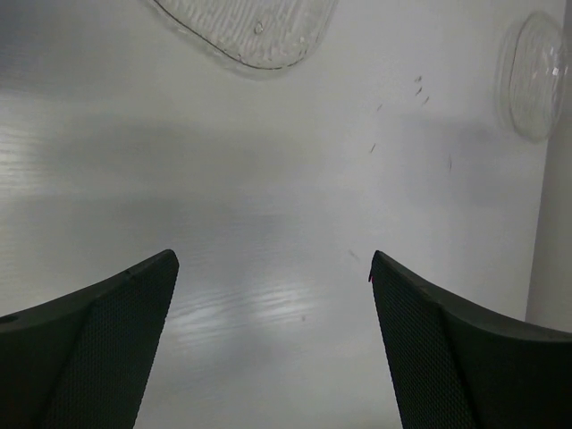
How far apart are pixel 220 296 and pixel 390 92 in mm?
229

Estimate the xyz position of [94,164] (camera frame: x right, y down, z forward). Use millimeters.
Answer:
(-108, -30, 197)

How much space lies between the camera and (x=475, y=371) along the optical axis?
0.066 meters

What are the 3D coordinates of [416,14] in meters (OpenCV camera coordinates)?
(0.120, -0.188, 0.321)

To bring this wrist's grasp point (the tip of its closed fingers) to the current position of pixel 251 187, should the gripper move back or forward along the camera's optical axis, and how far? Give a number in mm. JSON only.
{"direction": "forward", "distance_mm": 102}

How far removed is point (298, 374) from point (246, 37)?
0.266m

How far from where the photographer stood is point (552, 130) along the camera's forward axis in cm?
49.6

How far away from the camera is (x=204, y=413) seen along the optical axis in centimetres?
25.4

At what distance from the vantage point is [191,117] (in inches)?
8.77

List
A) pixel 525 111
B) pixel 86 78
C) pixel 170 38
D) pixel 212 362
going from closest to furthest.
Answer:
pixel 86 78 < pixel 170 38 < pixel 212 362 < pixel 525 111

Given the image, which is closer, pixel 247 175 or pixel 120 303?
pixel 120 303

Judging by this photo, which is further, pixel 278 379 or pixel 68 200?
pixel 278 379

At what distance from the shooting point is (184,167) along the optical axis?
0.736ft

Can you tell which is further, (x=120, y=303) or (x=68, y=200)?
(x=68, y=200)

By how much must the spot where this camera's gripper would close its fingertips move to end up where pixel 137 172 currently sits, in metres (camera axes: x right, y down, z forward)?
(-0.083, -0.044, 0.060)

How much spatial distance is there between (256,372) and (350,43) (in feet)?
0.899

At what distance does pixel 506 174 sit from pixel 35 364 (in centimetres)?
50.9

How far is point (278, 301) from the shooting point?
27.7 cm

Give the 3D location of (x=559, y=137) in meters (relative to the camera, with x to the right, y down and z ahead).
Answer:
(0.389, -0.114, 0.493)

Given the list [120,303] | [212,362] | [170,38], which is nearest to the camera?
[120,303]

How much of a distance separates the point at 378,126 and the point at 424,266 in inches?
6.36

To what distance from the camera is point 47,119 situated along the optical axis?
0.182 metres

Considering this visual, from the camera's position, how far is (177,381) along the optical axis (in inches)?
9.43

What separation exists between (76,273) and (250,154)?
13.1 centimetres

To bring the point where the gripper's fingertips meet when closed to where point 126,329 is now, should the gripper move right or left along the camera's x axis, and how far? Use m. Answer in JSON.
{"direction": "left", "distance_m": 0.041}

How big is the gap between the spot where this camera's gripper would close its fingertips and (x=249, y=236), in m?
0.109

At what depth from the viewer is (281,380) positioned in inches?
11.36
